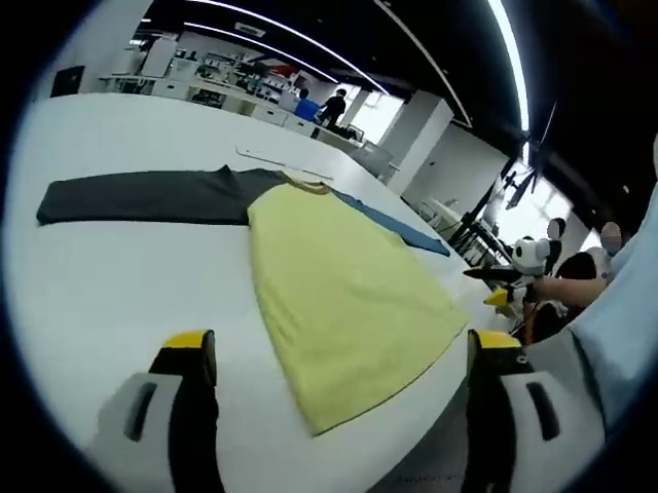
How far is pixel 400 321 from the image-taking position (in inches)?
10.17

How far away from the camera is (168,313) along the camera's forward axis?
0.389 feet

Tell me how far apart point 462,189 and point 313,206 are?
4.84 metres

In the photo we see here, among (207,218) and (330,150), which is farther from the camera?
(330,150)

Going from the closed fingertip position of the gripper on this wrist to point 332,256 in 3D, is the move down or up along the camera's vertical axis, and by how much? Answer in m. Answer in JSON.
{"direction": "up", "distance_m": 0.030}

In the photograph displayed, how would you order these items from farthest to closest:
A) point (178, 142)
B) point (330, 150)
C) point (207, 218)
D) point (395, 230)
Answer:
point (330, 150) > point (395, 230) > point (178, 142) > point (207, 218)

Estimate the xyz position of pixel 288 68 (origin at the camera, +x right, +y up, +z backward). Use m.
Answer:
(-1.568, 5.293, -4.920)

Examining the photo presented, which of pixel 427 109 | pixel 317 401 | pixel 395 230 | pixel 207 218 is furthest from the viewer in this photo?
pixel 427 109

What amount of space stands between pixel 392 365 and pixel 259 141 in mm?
650

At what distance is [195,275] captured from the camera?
160mm

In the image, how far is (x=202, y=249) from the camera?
0.19 metres

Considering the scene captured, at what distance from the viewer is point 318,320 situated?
196 mm

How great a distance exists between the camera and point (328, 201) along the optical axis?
44.7cm

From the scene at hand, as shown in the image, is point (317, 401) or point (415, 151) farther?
point (415, 151)

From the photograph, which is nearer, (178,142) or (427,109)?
(178,142)

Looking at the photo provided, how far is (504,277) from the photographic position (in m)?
0.35

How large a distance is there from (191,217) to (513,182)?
6.903 feet

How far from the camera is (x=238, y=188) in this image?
0.31m

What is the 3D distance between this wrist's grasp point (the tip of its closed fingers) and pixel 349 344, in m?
0.09

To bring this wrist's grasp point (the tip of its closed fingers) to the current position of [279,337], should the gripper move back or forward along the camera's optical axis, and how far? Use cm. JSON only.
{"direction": "forward", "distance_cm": 3.7}

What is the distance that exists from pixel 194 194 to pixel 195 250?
106 mm

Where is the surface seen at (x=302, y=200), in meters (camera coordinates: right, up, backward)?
(-0.067, 0.073, -0.385)

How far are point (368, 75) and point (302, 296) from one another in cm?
598.3

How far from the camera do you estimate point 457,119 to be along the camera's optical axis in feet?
13.01

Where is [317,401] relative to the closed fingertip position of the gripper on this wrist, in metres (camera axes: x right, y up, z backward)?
(-0.014, -0.071, -0.006)

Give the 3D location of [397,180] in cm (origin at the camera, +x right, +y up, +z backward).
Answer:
(119.1, 125.9, -424.5)

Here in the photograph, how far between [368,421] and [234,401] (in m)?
0.11
